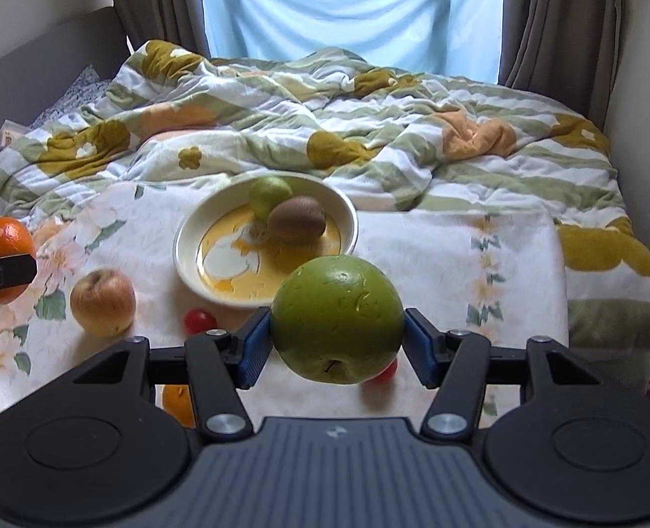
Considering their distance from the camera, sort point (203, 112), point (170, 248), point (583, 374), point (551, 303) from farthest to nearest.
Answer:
point (203, 112) → point (170, 248) → point (551, 303) → point (583, 374)

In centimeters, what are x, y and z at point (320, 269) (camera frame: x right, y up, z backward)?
(-0.2, -0.2, -12.8)

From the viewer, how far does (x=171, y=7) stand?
1.22 metres

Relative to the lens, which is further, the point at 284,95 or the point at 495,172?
the point at 284,95

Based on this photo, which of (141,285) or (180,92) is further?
(180,92)

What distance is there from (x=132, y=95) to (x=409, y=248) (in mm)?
1106

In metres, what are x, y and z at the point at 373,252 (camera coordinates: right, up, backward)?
(0.051, 0.012, -0.393)

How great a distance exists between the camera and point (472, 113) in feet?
3.03

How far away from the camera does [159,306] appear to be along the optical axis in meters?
0.36

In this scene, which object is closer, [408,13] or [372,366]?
[372,366]

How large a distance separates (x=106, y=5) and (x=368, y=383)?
1912 mm

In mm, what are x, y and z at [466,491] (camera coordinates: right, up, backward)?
(19, -33, -43)

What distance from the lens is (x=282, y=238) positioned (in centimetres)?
38.3

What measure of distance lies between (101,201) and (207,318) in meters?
0.32

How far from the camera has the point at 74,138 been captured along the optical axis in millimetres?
926

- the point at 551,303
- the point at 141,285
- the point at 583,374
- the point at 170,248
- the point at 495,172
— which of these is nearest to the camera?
the point at 583,374

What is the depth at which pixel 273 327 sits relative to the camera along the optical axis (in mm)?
125

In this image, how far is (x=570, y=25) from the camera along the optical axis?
0.88 m

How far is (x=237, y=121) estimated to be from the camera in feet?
3.14

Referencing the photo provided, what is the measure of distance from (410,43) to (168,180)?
42.62 inches

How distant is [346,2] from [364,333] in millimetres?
1527

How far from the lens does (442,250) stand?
386 mm

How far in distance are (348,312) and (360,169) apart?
0.60 meters
